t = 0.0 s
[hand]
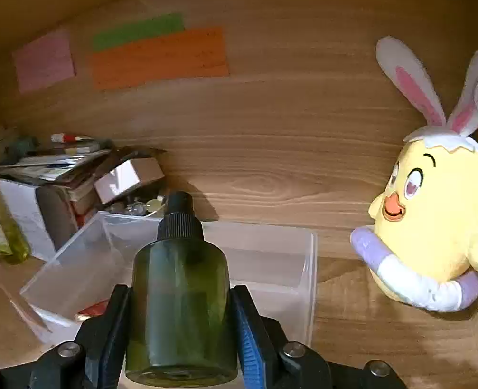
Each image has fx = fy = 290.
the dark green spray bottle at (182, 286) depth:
10 centimeters
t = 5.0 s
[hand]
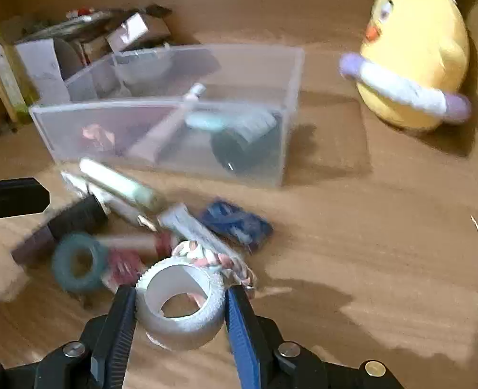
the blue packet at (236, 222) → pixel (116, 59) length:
30 centimeters
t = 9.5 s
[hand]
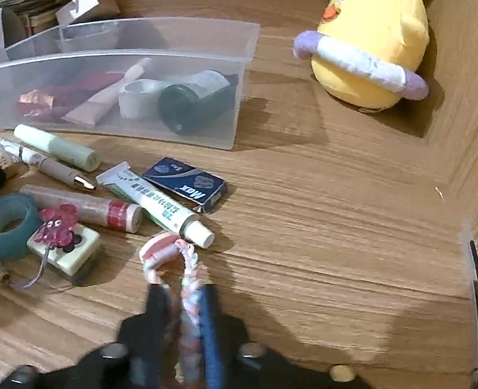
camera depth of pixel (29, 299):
11 centimeters
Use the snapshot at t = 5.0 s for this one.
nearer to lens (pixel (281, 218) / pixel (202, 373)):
Pixel (202, 373)
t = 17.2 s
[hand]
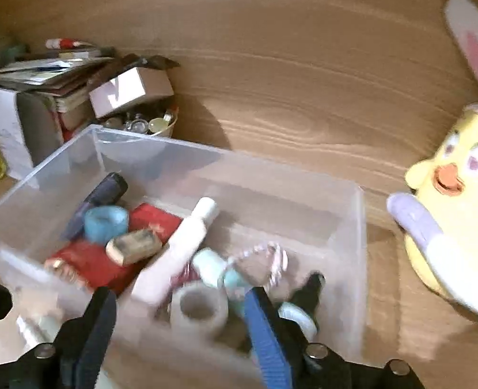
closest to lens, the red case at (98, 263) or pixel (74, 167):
The red case at (98, 263)
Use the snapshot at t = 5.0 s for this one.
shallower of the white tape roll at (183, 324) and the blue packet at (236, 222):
The white tape roll
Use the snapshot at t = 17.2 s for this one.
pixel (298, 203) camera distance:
25 centimeters
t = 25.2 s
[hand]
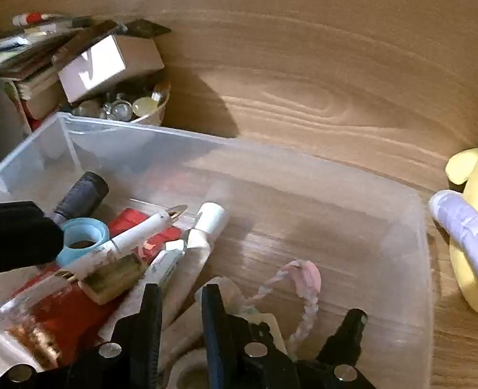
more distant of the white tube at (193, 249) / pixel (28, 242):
The white tube at (193, 249)
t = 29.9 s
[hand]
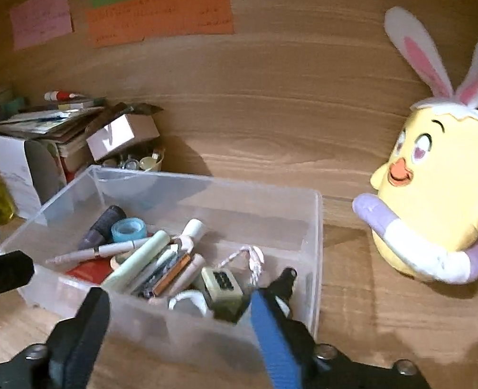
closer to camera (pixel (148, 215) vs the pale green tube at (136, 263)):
The pale green tube at (136, 263)
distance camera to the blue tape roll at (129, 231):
31 centimeters
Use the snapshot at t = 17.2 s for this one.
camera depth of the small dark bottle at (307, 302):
19 centimeters
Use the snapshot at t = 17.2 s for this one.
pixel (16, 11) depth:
30 centimeters
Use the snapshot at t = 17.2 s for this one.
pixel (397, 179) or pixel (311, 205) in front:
Pixel (311, 205)
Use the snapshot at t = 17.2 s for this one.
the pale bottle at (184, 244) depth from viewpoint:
23 centimeters
